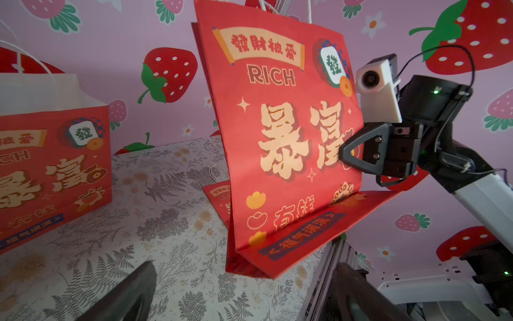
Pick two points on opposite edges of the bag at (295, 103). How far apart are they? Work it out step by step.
True span ≈ 20.7 cm
Opposite edges: (285, 16), (314, 250)
Span in the image = √((314 − 285)² + (250 − 16)²) = 236 px
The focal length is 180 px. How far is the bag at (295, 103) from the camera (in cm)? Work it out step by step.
Distance from the camera = focal length × true span / span in the image = 180 × 20.7 / 236 = 15.8 cm
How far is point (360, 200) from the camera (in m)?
0.208
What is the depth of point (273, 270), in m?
0.121
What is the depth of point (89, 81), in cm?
41.7
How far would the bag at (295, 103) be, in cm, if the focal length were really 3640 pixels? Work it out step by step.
Distance from the camera = focal length × true span / span in the image = 3640 × 20.7 / 236 = 319.3 cm
